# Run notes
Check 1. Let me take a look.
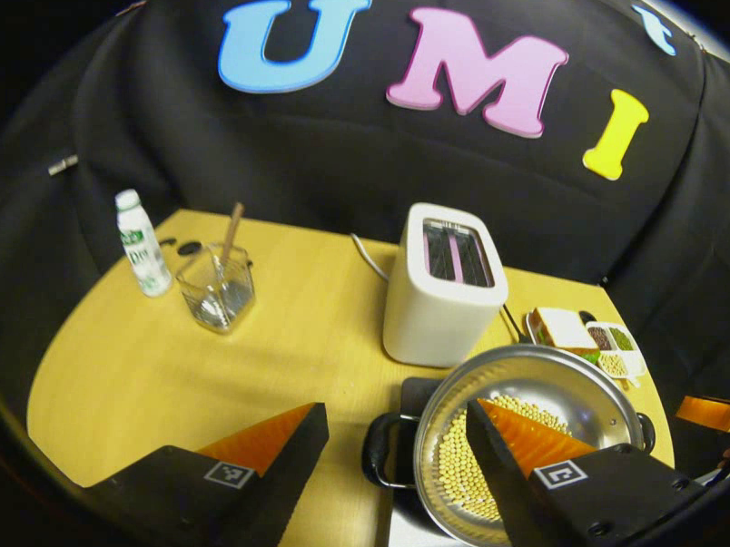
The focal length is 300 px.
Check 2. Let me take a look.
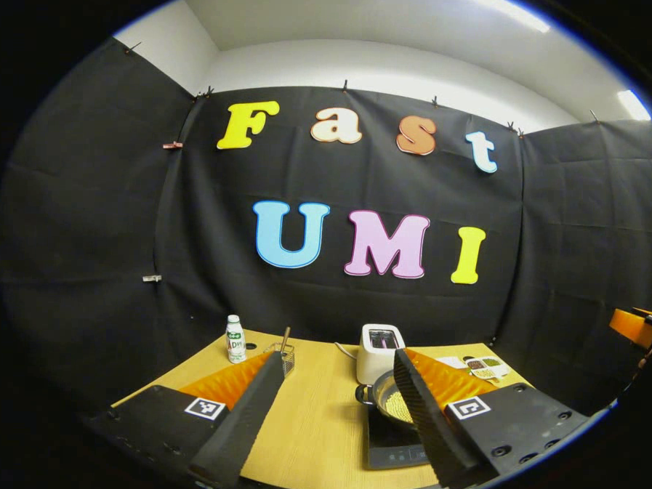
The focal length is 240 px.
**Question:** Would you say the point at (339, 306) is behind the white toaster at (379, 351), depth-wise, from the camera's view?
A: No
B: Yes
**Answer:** B

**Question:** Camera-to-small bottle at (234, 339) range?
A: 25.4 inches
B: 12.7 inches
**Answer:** A

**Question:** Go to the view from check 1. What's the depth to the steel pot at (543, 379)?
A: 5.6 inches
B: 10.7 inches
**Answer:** B

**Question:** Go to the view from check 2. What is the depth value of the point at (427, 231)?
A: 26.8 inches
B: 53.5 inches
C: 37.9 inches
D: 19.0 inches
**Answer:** C

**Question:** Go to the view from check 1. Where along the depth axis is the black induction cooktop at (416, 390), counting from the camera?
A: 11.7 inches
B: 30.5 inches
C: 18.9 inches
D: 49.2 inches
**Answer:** A

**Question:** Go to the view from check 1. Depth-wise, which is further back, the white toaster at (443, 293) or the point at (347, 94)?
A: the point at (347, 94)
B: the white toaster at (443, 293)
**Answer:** A

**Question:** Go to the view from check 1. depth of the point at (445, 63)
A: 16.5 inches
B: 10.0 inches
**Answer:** A

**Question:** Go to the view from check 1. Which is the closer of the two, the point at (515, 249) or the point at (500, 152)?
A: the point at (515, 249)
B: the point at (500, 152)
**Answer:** B

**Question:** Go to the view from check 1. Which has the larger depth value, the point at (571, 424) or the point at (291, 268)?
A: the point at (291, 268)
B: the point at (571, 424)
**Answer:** A

